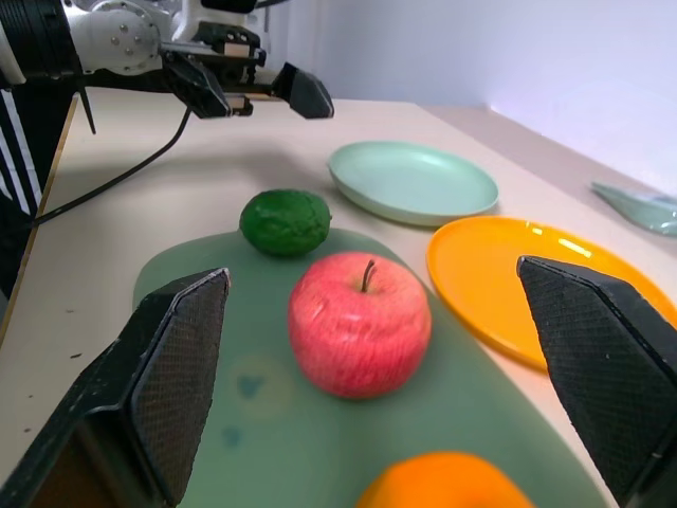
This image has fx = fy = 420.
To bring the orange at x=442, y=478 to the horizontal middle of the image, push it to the left.
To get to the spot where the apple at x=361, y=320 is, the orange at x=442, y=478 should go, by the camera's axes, 1.1 in to the left, 2.0 in up and 1.8 in forward.
